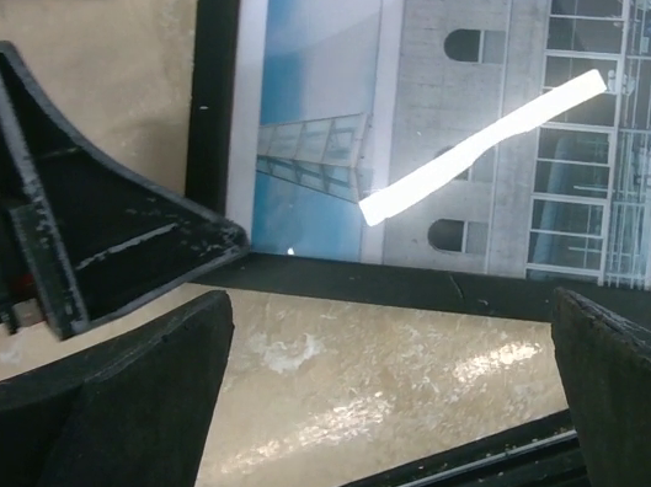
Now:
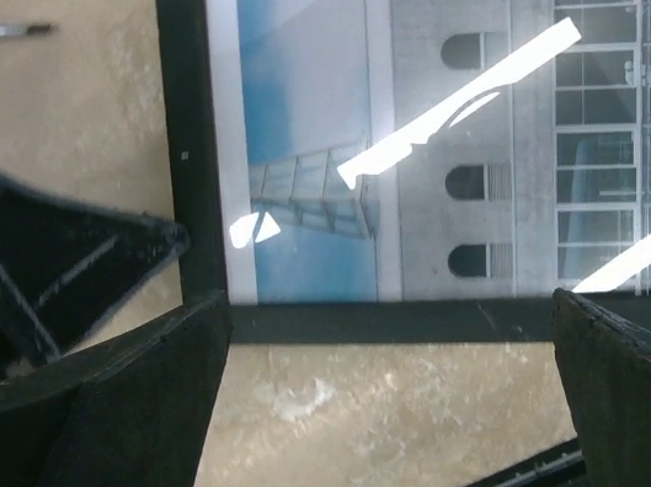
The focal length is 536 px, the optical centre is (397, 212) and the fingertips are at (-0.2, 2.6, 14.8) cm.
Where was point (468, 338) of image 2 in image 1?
[441, 307]
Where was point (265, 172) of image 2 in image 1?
[273, 133]
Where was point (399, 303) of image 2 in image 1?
[379, 266]
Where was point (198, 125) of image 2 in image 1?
[220, 84]
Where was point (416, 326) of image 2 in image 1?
[393, 290]
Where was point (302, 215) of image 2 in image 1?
[301, 175]
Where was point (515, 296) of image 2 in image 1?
[485, 273]
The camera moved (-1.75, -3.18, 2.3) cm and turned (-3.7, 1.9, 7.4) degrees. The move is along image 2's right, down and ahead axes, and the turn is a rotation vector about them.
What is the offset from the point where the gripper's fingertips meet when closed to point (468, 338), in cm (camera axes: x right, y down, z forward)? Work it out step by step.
Match in image 1: (441, 307)
Lens distortion: small
Corrected for the turn = (441, 307) rotated by (3.7, -1.9, -7.4) degrees = (432, 266)
Shift in y = 266 - 338 = -72 px
Pixels from centre = 266 - 212 = 54 px
Depth = (focal length · move down - pixels from centre · move ahead) / shift = (536 · (-3.18) - 54 · 2.3) / (-72) = (-1704.48 - 124.2) / (-72) = -1828.68 / (-72) = 25.4 cm
Right of the camera = (x - centre x) · depth / focal length = (468 - 397) · 25.4 / 536 = 3.4 cm
Down from the camera = (y - centre y) · depth / focal length = (338 - 212) · 25.4 / 536 = 6.0 cm
From the fingertips = (right, down, depth) - fingertips = (3.4, 6.0, 25.4) - (-0.2, 2.6, 14.8) = (3.6, 3.4, 10.6) cm
Between the fingers? no
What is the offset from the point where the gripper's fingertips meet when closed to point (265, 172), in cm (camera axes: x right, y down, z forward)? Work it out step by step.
Match in image 1: (273, 133)
Lens distortion: small
Corrected for the turn = (273, 133) rotated by (3.7, -1.9, -7.4) degrees = (241, 115)
Shift in y = 115 - 172 = -57 px
Pixels from centre = 115 - 212 = -97 px
Depth = (focal length · move down - pixels from centre · move ahead) / shift = (536 · (-3.18) - (-97) · 2.3) / (-57) = (-1704.48 - (-223.1)) / (-57) = -1481.38 / (-57) = 26.0 cm
Right of the camera = (x - centre x) · depth / focal length = (265 - 397) · 26.0 / 536 = -6.4 cm
Down from the camera = (y - centre y) · depth / focal length = (172 - 212) · 26.0 / 536 = -1.9 cm
From the fingertips = (right, down, depth) - fingertips = (-6.4, -1.9, 26.0) - (-0.2, 2.6, 14.8) = (-6.2, -4.5, 11.2) cm
Between the fingers? no
